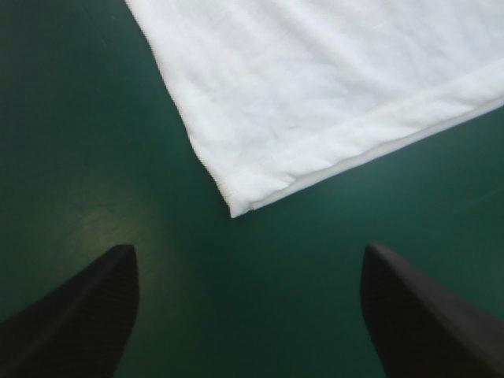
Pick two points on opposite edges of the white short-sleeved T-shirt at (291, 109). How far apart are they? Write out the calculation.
Actual size ≈ 17.0 cm
Endpoints: (178, 109), (494, 109)
Apparent size = 494 - 178 = 316 px
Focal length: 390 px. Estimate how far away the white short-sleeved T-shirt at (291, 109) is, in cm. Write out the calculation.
Distance = focal length · actual size / apparent size = 390 · 17.0 / 316 = 21.0 cm
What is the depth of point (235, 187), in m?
0.20
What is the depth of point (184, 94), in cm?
20.6
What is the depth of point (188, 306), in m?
0.22
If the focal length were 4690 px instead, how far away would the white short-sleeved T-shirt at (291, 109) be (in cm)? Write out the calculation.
Distance = focal length · actual size / apparent size = 4690 · 17.0 / 316 = 252.3 cm
